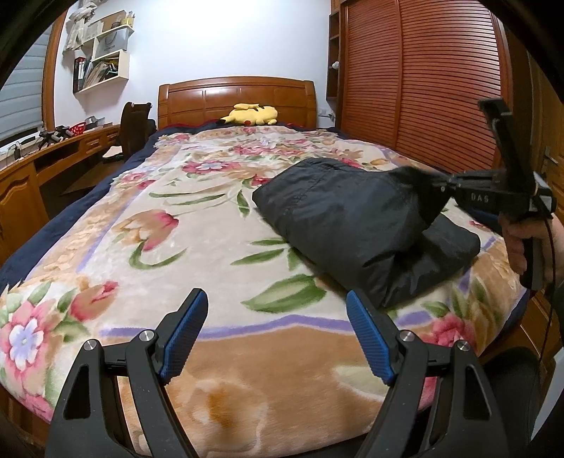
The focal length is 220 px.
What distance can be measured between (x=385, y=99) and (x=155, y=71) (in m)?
1.799

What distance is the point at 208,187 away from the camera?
52.5cm

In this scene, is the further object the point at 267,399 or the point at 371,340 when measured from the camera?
the point at 267,399

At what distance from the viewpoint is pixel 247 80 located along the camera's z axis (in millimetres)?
1488

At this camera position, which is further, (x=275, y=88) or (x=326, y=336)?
(x=275, y=88)

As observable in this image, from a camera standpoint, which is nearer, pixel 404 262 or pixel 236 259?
pixel 404 262

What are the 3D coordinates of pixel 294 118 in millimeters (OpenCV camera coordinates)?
(156, -1039, 1712)

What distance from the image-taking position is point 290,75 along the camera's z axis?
5.139 feet

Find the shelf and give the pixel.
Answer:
(102,59)

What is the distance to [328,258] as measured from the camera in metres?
0.236

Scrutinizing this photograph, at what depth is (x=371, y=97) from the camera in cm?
113.2

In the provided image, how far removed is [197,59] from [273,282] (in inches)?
77.63

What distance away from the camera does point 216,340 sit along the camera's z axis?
0.178 m

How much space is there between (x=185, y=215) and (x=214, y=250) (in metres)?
0.136

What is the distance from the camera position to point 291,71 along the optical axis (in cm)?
154.6

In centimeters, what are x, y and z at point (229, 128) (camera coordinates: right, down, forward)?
(-34.0, -77.9, 139.9)

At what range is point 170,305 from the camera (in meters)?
0.212
